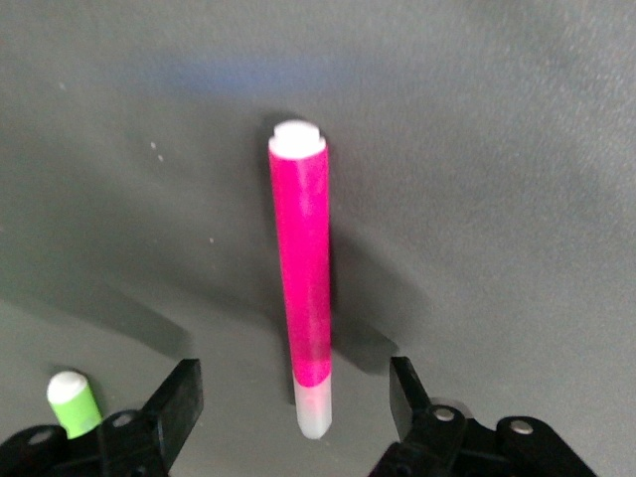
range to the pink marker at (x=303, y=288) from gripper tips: 0.070 m
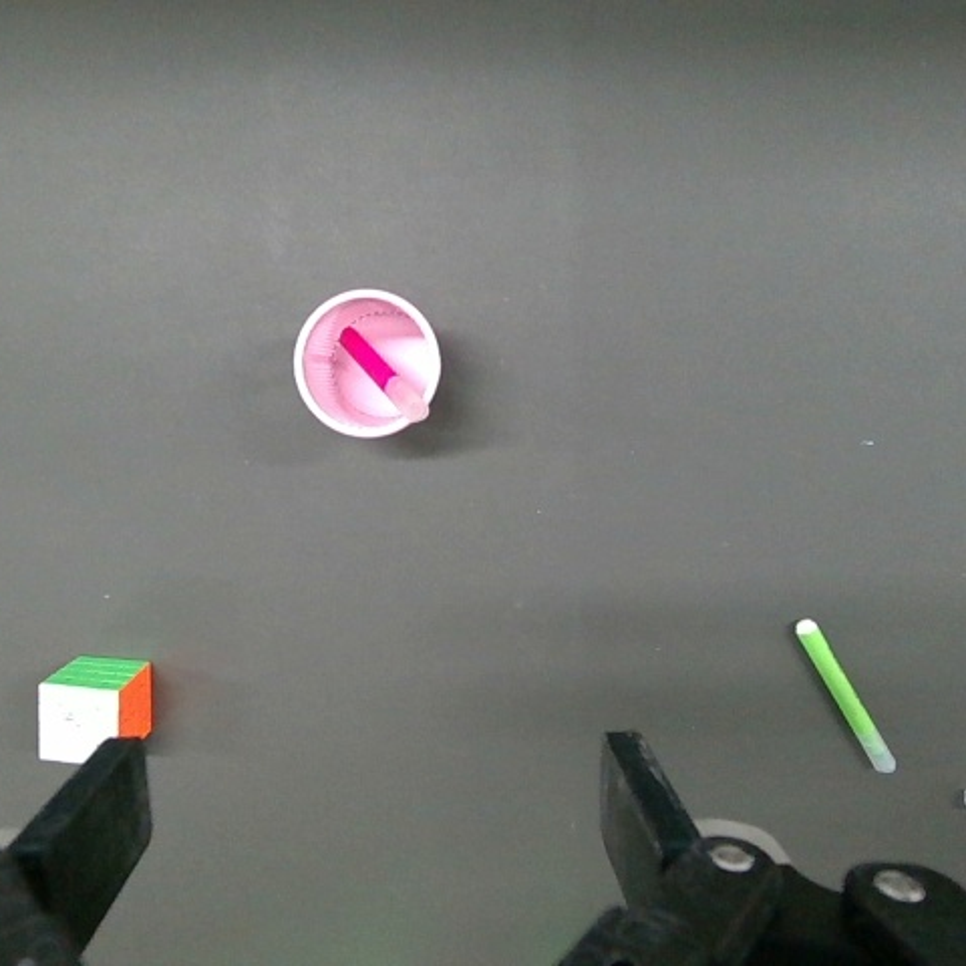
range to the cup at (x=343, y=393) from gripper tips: 0.395 m
